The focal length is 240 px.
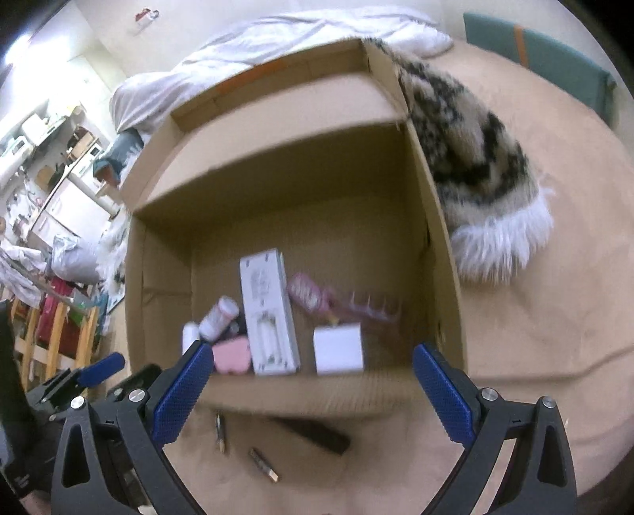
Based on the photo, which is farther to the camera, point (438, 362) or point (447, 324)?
point (447, 324)

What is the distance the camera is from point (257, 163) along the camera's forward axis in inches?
6.87

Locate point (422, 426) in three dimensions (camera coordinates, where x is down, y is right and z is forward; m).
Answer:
(0.134, 0.094, 0.169)

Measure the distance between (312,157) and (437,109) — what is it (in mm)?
151

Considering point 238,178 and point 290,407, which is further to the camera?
point 238,178

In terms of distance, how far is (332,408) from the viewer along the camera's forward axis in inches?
5.18

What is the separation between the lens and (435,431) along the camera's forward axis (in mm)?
163

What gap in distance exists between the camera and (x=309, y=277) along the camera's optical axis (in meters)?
0.24

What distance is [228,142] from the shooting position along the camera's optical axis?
193 millimetres

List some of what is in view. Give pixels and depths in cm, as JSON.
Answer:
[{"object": "pink comb", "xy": [357, 307], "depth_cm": 22.6}, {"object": "white charger cube", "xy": [338, 348], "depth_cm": 20.3}, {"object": "white remote", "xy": [270, 313], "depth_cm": 23.2}, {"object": "shaggy patterned rug", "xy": [475, 158], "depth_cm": 19.4}, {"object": "pill bottle", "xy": [218, 313], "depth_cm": 24.6}, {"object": "open cardboard box", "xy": [439, 285], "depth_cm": 15.1}]

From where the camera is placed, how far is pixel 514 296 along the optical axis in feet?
0.62

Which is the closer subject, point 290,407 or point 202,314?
point 290,407

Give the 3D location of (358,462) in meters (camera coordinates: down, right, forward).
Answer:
(0.169, 0.039, 0.169)

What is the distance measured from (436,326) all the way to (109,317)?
1776 millimetres

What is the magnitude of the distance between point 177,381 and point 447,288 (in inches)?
5.83

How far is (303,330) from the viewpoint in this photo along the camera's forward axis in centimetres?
23.7

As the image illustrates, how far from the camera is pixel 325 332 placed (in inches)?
8.28
